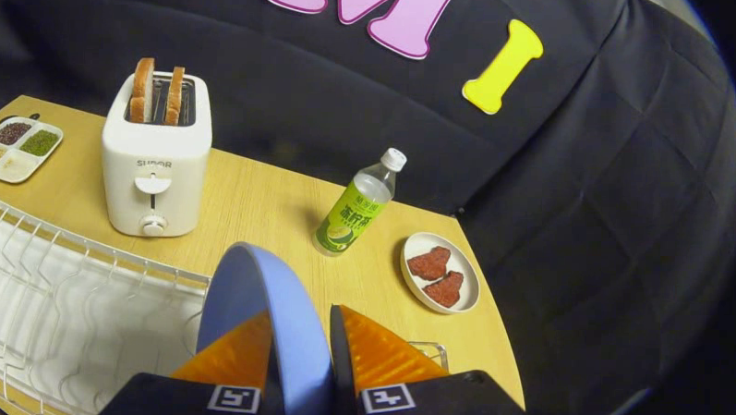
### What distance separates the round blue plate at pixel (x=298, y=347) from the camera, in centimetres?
9.6 cm

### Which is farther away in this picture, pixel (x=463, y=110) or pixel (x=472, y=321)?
pixel (x=463, y=110)

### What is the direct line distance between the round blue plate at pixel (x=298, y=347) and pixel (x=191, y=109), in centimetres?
33.3 cm

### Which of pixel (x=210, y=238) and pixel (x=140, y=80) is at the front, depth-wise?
pixel (x=140, y=80)

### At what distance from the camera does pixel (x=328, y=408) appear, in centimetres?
8.0 cm

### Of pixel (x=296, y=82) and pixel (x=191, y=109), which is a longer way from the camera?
pixel (x=296, y=82)

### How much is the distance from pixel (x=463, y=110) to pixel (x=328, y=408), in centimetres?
73.0 cm

